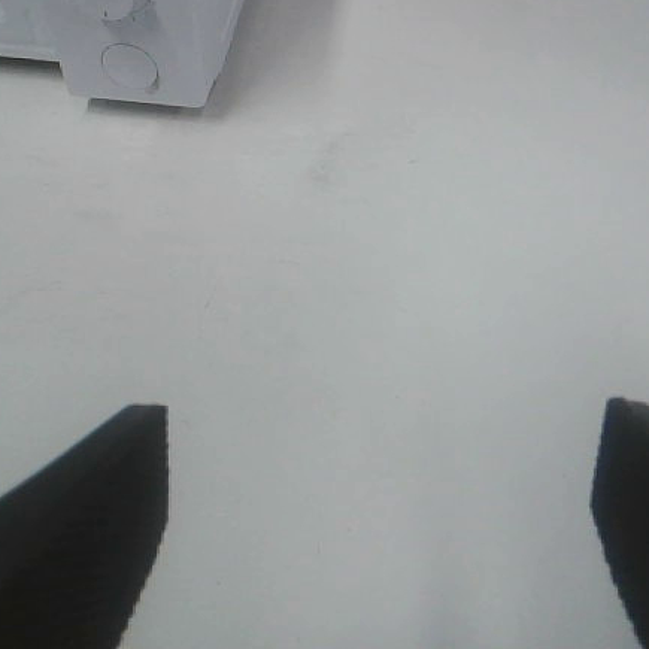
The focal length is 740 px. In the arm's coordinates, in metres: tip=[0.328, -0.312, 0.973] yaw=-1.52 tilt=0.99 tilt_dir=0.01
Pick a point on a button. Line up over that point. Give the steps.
Button: pixel (132, 67)
Where the gripper would land: below the image
Gap right in the image ≈ -0.144 m
Gap up in the image ≈ 0.345 m
Image right, in the arm's axes = (cos(yaw), sin(yaw)) = (cos(-1.52), sin(-1.52)) = (0.051, -0.999)
Image up, in the arm's axes = (-sin(yaw), cos(yaw)) = (0.999, 0.051)
Move = gap right × image right + gap up × image up = -0.144 × (0.051, -0.999) + 0.345 × (0.999, 0.051) = (0.337, 0.161) m
New position = tip + move = (0.328, -0.312) + (0.337, 0.161) = (0.665, -0.151) m
Distance to move = √(0.337² + 0.161²) = 0.373 m
Already lined up (within 0.02 m)? 0.373 ≥ 0.02, so no
